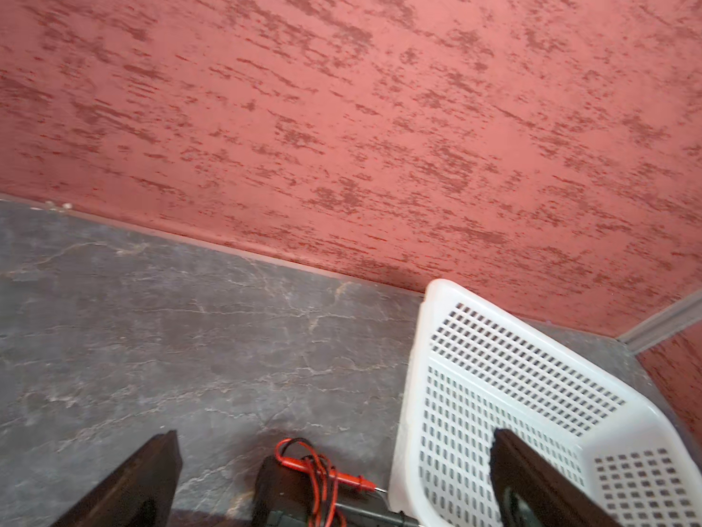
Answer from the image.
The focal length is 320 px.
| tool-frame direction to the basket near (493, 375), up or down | Down |
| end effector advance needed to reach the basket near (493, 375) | 26.5 cm |
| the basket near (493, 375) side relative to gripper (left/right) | Right |
